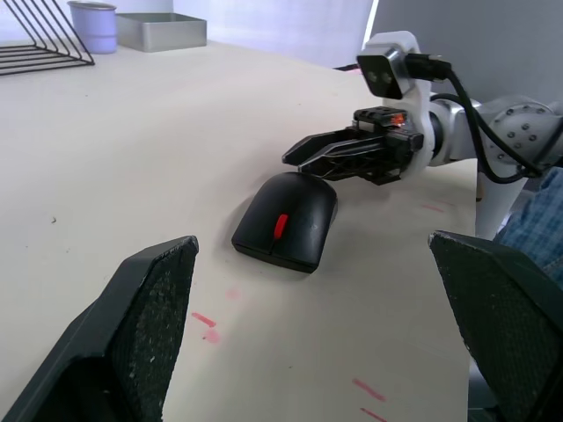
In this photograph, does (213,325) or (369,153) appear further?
(369,153)

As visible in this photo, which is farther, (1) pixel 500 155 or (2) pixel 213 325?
(1) pixel 500 155

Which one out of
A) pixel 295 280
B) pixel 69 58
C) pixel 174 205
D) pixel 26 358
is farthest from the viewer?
pixel 69 58

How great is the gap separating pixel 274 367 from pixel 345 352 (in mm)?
37

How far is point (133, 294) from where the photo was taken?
0.214ft

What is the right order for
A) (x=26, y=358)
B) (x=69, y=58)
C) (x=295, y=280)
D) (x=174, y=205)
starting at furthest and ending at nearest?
(x=69, y=58), (x=174, y=205), (x=295, y=280), (x=26, y=358)

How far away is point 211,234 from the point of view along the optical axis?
0.759ft

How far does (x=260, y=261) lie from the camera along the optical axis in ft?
0.707

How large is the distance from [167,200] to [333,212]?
0.125 metres

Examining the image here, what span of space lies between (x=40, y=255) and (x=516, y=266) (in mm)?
228

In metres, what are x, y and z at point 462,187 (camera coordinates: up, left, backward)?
(0.023, -0.179, -0.345)

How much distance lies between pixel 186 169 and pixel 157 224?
0.082 m

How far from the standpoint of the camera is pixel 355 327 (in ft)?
0.597

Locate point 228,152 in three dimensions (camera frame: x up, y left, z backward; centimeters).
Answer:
(5.7, 5.4, -33.8)

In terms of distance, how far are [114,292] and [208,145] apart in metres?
0.295

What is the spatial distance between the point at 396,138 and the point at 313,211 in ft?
0.287

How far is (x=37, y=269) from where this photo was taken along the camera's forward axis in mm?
188

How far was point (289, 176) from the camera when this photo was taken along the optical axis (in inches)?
10.61

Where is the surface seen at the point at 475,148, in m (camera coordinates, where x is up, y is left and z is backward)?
(0.053, -0.162, -0.291)

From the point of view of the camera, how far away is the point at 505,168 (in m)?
0.299

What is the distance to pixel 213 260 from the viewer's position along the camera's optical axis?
21.1 centimetres

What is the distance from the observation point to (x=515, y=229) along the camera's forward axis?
0.828 m

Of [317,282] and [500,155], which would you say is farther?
[500,155]
